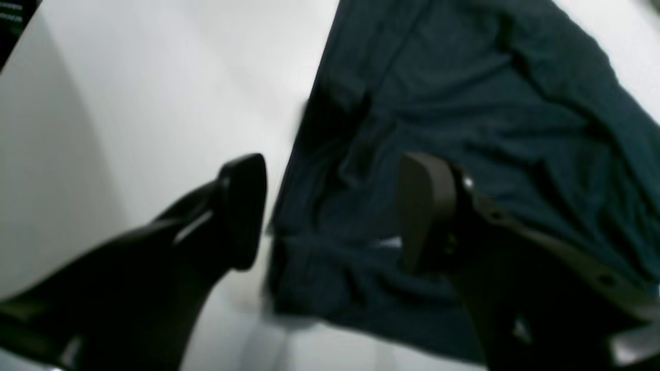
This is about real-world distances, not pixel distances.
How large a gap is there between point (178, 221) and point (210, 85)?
0.173 meters

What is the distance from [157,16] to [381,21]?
0.621 feet

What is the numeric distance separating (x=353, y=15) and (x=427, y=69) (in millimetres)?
87

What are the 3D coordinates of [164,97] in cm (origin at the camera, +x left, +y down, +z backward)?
(12.2, -6.6, -20.0)

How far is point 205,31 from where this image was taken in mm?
217

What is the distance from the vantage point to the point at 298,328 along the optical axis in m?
0.202

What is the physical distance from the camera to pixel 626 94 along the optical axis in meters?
0.353

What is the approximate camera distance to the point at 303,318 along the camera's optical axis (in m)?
0.204

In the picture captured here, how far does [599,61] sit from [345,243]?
392mm

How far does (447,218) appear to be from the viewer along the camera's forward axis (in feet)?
0.269

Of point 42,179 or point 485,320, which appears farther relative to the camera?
point 42,179

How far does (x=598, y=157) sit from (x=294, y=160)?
356 mm

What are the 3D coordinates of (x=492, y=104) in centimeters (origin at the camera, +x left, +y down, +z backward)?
(-16.4, -8.8, -29.1)

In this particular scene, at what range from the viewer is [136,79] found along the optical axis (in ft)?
0.646

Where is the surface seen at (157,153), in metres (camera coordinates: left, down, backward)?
(0.123, -0.024, -0.192)

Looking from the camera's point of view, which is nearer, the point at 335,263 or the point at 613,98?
the point at 335,263

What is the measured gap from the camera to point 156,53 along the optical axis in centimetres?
20.4

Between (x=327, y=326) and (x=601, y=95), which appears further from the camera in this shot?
(x=601, y=95)

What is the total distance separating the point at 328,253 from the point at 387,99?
0.146m

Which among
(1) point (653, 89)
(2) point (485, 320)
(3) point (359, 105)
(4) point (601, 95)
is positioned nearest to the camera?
(2) point (485, 320)

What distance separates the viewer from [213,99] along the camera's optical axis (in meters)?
0.210

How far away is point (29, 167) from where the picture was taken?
6.70 inches

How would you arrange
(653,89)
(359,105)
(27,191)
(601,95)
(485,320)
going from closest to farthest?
(485,320)
(27,191)
(359,105)
(601,95)
(653,89)
